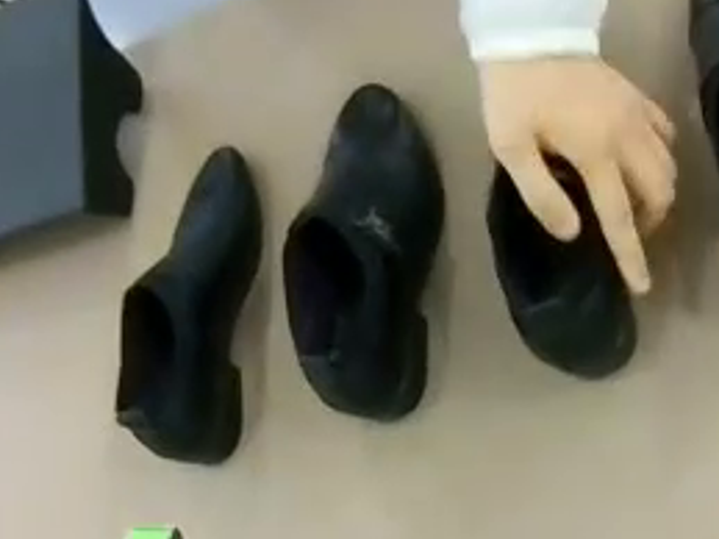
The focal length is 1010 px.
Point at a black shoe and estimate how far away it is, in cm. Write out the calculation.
Position in the image: (362, 245)
Edge pixels: (287, 243), (431, 259)
Apparent span = √((431 - 287)² + (259 - 243)²) = 145 px
Actual span ≈ 10.4 cm
Depth = focal length · actual span / apparent span = 1010 · 10.4 / 145 = 72.4 cm
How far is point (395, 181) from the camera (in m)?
0.729
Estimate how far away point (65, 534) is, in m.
0.811
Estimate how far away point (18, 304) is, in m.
0.949
